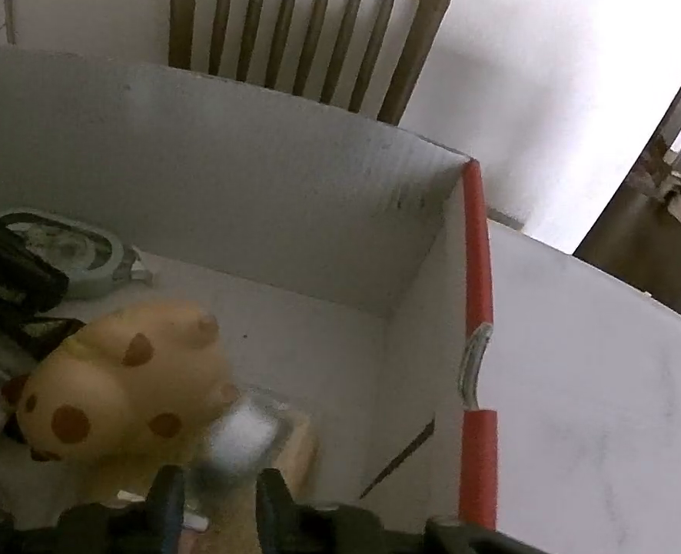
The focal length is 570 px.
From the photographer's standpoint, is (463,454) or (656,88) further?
(656,88)

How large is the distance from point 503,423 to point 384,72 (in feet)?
2.587

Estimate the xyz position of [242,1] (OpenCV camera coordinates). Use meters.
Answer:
(-0.148, -0.484, 0.912)

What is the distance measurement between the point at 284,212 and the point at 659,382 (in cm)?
27.3

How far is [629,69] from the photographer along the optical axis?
93.6 centimetres

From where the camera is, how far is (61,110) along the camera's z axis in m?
0.222

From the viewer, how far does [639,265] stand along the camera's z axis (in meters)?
1.867

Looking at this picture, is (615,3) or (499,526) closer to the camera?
(499,526)

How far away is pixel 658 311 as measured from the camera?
388 millimetres

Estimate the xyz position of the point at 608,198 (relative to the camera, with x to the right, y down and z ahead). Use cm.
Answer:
(59.3, -18.1, 115.5)

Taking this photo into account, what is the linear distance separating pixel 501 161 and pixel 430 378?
1020 millimetres

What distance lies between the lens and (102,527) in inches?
3.08

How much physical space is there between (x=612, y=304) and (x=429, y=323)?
22.5 centimetres

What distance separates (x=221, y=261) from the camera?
0.280 metres

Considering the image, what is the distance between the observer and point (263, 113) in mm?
220

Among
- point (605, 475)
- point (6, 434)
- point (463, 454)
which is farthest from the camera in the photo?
point (605, 475)

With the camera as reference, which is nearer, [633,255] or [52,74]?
[52,74]

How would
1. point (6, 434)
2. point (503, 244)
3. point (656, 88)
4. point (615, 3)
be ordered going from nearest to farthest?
point (6, 434) < point (503, 244) < point (615, 3) < point (656, 88)

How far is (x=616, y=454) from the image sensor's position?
0.946 feet

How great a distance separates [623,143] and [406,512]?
110.7 centimetres

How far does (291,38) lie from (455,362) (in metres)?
0.908

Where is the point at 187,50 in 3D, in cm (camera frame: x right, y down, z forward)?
(-25.7, -41.5, 95.3)

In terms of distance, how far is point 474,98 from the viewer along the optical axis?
1.038m
